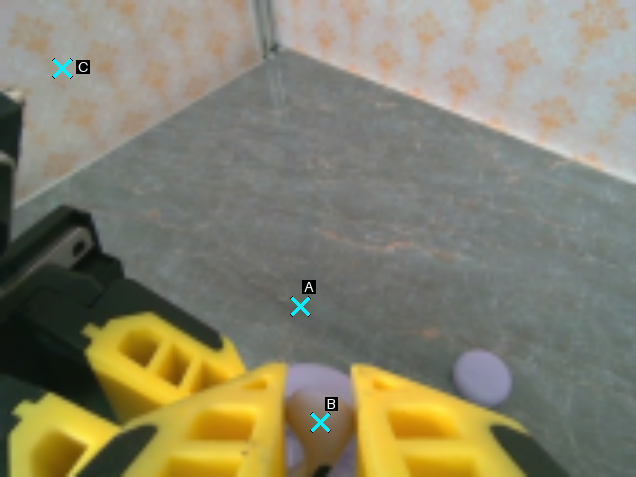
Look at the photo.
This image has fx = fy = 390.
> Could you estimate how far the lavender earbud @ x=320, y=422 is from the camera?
~8.5 cm
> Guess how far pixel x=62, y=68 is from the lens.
~57.7 cm
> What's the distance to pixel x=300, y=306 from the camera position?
~41.9 cm
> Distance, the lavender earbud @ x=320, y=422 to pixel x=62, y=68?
~69.3 cm
